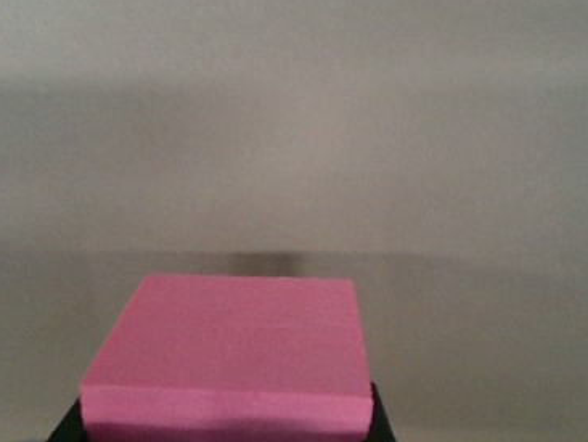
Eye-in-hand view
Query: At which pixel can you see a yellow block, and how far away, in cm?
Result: No yellow block in view, so I can't say.
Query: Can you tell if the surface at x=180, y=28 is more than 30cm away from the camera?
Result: No
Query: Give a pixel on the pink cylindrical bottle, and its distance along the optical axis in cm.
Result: This photo doesn't show any pink cylindrical bottle.
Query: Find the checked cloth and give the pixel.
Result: There isn't a checked cloth in this view.
